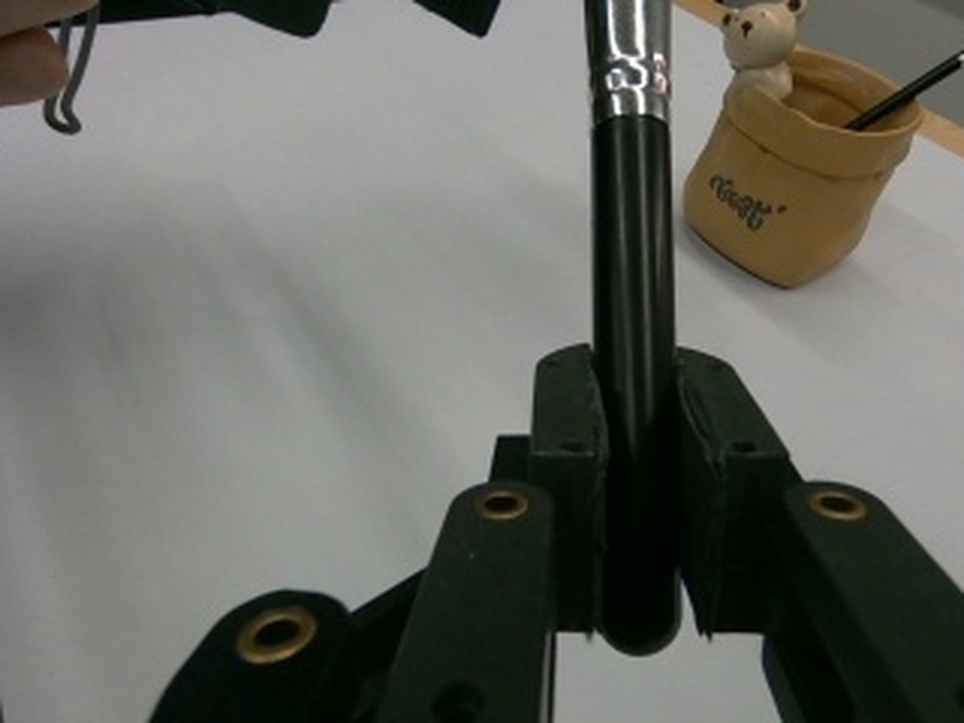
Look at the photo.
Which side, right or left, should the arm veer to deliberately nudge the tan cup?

Right.

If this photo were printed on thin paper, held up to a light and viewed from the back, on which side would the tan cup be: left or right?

Left.

